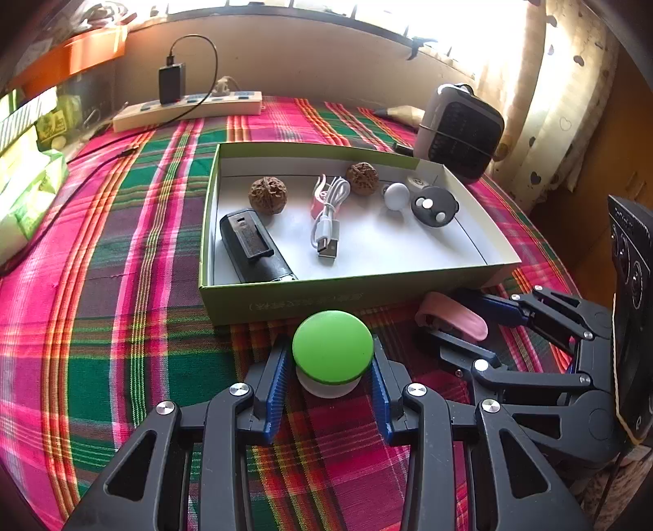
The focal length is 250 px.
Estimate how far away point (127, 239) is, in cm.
14.2
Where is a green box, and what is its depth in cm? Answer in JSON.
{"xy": [285, 300], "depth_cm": 11.8}
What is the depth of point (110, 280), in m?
0.121
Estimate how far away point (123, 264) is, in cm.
13.0
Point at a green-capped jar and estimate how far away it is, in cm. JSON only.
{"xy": [332, 347], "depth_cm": 10.0}
